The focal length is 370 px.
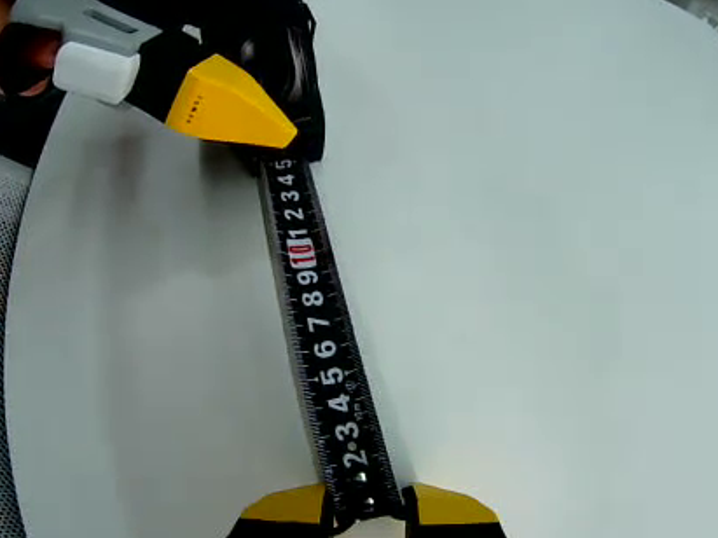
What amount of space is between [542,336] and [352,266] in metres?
0.09

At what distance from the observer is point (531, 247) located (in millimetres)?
153

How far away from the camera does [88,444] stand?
12.7 centimetres

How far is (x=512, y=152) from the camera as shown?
0.17m

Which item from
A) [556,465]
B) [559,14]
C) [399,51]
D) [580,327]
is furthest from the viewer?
[559,14]

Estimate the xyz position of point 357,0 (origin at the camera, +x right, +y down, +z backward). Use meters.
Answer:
(-0.003, -0.219, -0.243)

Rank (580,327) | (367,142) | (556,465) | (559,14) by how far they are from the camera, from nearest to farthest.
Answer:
(556,465) < (580,327) < (367,142) < (559,14)

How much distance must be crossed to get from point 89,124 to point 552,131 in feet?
1.05

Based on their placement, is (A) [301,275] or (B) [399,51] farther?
(B) [399,51]

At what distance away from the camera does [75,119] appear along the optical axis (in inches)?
8.74

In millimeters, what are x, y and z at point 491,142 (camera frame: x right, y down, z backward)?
(69, -68, -177)

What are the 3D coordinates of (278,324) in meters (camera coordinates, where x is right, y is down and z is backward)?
(-0.032, 0.022, -0.145)

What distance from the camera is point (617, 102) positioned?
0.20m

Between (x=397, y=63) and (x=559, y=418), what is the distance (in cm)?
21.3

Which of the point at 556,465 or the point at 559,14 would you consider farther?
the point at 559,14

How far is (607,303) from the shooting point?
0.14 m

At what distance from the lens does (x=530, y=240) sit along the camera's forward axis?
0.15 metres

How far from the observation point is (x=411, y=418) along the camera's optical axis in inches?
5.07

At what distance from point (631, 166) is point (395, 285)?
0.17 metres

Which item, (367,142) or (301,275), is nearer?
(301,275)

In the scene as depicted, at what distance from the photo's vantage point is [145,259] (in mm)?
161

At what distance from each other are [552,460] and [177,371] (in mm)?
159

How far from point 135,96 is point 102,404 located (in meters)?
0.13
